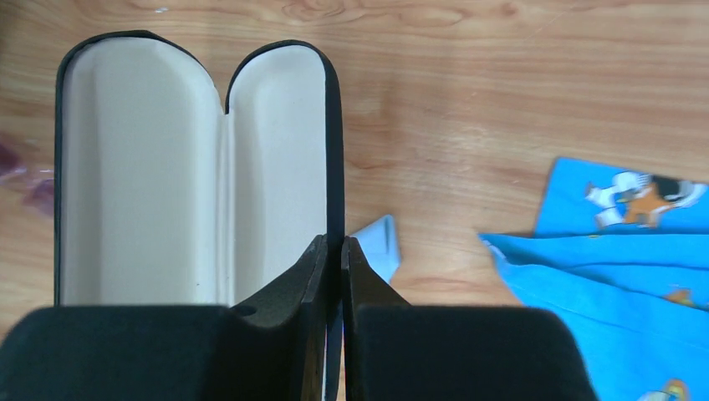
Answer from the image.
### Give me the direct distance from point (196, 295) to point (706, 251). [cm]
Close to 32.9 cm.

### What's the camera depth reading for point (628, 264)? [cm]
25.7 cm from the camera.

### depth from camera for point (359, 92)
[cm]
The depth is 26.9 cm.

### What's farther from the viewpoint: point (75, 220) or point (196, 295)?
Point (196, 295) is further away.

### what is distance of point (706, 251) to the camera
[cm]
24.8 cm, roughly.

